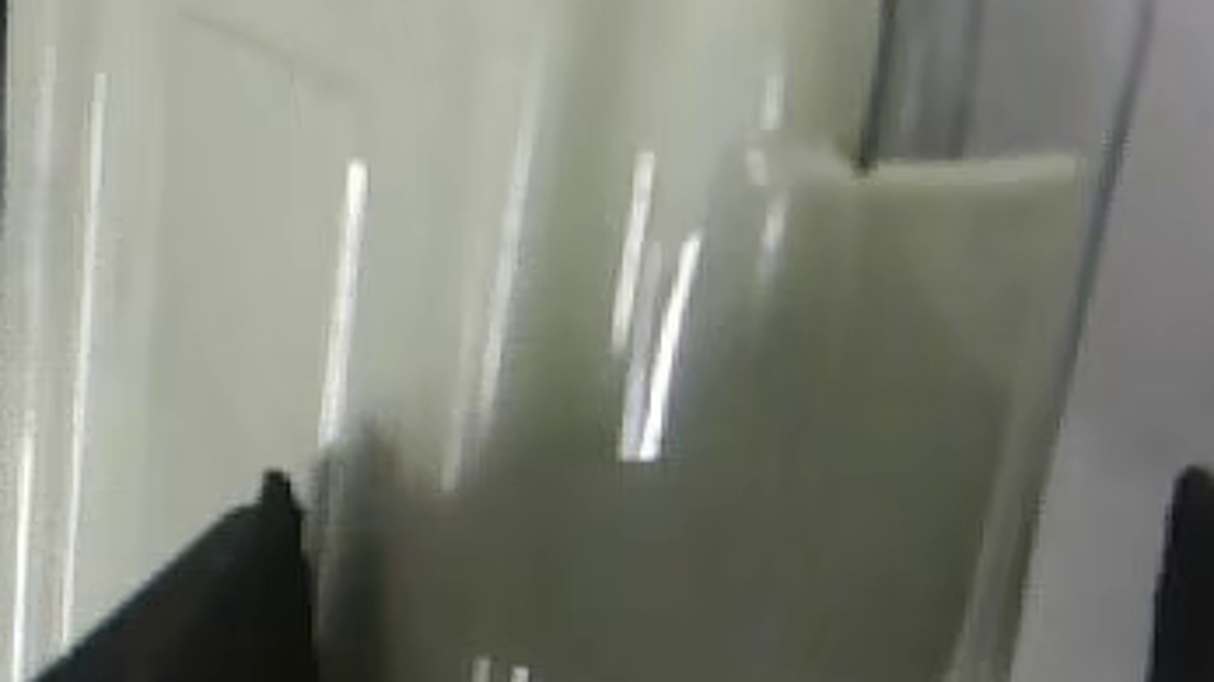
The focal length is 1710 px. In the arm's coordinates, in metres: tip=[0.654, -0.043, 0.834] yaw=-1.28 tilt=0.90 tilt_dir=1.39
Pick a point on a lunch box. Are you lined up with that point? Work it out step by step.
Lunch box: pixel (568, 330)
Spot straight below the gripper: (729, 593)
Offset right in the picture: about 0.009 m (measured parallel to the ground, though from here the point appears left of the landing spot)
Offset up in the picture: about 0.021 m
Picture right, in the arm's axes = (cos(yaw), sin(yaw)) = (cos(-1.28), sin(-1.28)) = (0.287, -0.958)
Picture up, in the arm's axes = (-sin(yaw), cos(yaw)) = (0.958, 0.287)
Move = offset right * picture right + offset up * picture up = 0.009 * (0.287, -0.958) + 0.021 * (0.958, 0.287) = (0.023, -0.003) m
Goal = tip + move = (0.654, -0.043) + (0.023, -0.003) = (0.677, -0.046) m
Length of the move = sqrt(0.023^2 + (-0.003)^2) = 0.023 m
Lined up (within 0.02 m)? 0.023 >= 0.02, so no
